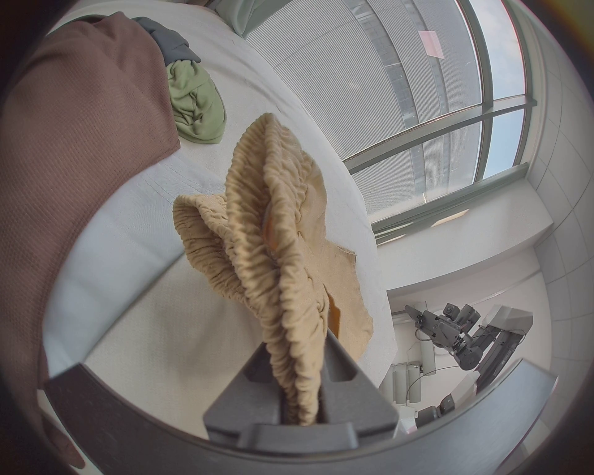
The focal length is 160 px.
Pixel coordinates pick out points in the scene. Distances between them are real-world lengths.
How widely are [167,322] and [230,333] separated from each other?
5.8cm

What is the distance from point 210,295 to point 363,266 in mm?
596

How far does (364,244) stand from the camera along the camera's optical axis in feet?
2.506

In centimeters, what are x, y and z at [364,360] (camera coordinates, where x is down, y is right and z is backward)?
(33.4, 18.3, -35.0)

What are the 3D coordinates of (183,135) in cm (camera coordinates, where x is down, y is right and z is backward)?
(-12.0, -13.3, -14.3)

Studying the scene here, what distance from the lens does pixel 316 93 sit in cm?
87.1

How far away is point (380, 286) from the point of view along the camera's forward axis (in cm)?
82.8

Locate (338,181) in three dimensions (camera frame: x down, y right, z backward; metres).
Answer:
(-0.272, 0.203, -0.740)

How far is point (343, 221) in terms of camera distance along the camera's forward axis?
1.810 feet

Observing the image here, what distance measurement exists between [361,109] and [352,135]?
0.788ft

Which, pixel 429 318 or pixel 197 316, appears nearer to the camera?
pixel 197 316

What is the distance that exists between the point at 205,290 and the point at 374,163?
1.574 m

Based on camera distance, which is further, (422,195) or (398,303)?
(398,303)

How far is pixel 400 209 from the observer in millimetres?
1833

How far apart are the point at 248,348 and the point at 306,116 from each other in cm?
100.6

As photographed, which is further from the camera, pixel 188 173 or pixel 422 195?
pixel 422 195

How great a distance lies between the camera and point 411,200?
1.710m

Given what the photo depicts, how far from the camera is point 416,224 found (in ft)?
5.707

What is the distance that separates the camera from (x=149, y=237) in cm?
9.5

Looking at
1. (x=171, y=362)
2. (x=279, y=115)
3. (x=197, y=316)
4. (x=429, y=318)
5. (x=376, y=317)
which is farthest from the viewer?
(x=376, y=317)

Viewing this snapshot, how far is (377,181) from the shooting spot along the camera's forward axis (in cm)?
150.6

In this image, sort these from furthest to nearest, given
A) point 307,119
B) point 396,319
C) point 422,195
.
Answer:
point 396,319
point 422,195
point 307,119
